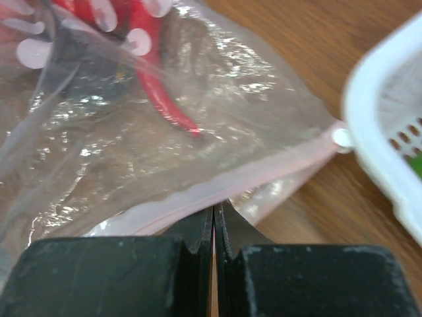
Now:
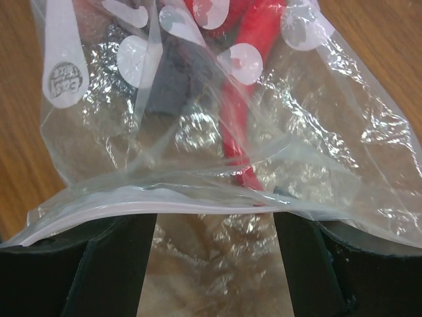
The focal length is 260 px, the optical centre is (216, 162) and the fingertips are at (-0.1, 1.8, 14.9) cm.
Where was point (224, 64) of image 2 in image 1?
[126, 48]
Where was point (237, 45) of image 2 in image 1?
[130, 32]
